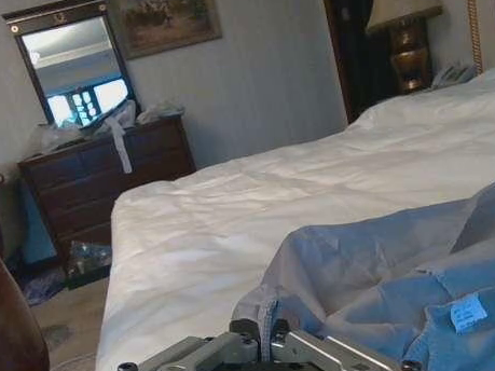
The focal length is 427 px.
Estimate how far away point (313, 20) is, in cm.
372.7
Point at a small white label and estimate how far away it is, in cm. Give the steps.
Position in the image: (468, 312)
Edge pixels: (460, 299), (473, 326)
Size in pixels = √((473 − 460)² + (326 − 299)²) = 30 px
Physical size ≈ 2.0 cm
Depth = focal length × physical size / size in pixels = 427 × 2.0 / 30 = 28.5 cm
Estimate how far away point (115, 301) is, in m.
0.68
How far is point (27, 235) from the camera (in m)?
3.37
